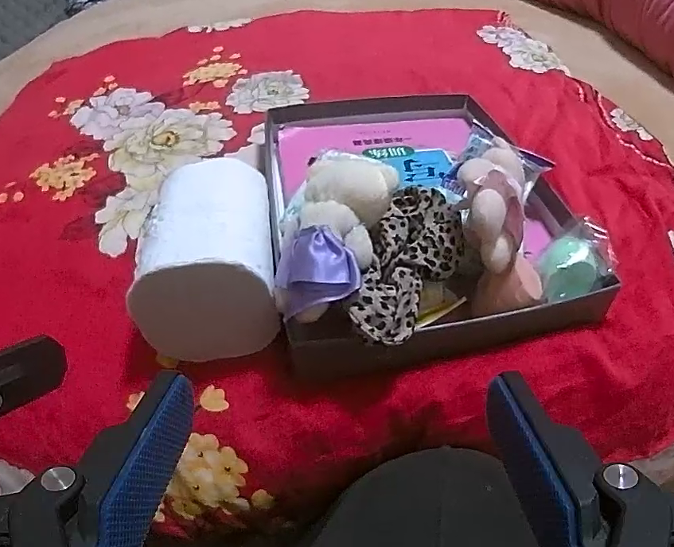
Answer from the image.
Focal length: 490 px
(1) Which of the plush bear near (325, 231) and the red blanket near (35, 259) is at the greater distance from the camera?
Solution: red blanket
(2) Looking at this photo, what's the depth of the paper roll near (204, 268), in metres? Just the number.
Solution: 0.269
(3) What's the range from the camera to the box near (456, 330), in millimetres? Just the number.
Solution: 282
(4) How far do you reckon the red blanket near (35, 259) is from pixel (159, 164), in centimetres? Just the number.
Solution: 16.7
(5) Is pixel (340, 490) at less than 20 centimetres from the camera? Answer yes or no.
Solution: no
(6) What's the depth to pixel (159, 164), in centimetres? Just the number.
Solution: 48.5
